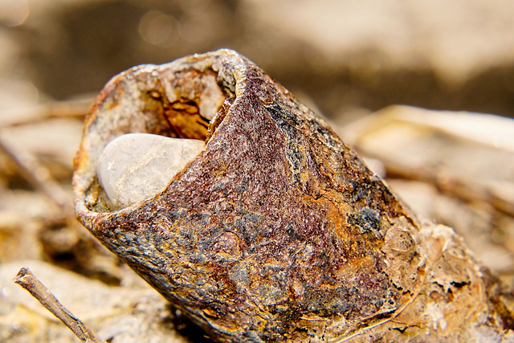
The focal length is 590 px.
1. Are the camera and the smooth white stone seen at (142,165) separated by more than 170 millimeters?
No
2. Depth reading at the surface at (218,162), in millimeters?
87 millimeters
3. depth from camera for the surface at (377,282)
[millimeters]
98 millimeters
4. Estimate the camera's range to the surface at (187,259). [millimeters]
90 millimeters
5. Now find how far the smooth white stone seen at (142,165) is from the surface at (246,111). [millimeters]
20 millimeters
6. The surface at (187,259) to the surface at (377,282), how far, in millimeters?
32 millimeters
